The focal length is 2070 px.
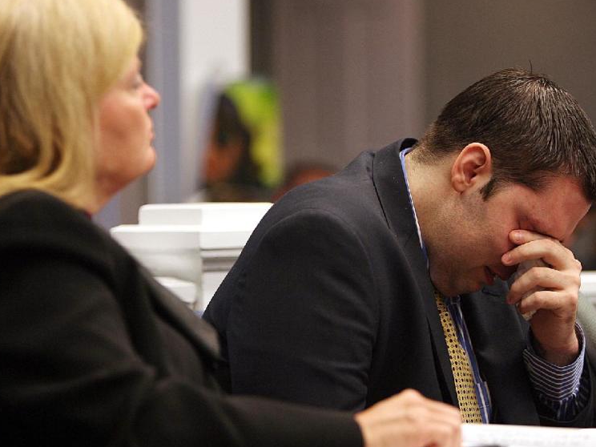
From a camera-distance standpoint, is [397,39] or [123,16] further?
[397,39]

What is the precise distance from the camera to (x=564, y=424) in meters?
3.68

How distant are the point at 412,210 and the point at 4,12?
130cm

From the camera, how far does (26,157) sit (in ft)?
7.08

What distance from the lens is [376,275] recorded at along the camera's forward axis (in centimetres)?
300

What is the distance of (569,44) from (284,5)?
1.85m

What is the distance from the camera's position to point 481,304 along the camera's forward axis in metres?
3.68

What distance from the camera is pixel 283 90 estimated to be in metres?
11.2

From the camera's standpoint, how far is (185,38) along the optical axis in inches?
314

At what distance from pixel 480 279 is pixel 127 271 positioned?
55.9 inches

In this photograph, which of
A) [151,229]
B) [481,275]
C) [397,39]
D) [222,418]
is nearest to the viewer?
[222,418]

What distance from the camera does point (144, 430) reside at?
189cm

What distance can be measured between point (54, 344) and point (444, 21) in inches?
398

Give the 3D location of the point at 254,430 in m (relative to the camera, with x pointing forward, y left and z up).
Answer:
(1.94, 0.04, -0.19)

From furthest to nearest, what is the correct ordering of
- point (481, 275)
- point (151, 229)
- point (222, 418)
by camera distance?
point (151, 229) → point (481, 275) → point (222, 418)

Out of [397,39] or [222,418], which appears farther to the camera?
[397,39]

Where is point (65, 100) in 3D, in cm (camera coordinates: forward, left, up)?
(215, 24, 13)

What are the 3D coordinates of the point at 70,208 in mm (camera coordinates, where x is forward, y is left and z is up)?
(2032, 223, 15)

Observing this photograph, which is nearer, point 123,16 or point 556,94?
point 123,16

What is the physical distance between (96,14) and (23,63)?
0.12 meters

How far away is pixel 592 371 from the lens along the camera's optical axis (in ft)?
12.4

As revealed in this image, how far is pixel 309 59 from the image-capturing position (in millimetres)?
11302

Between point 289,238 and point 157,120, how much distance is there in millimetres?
5538
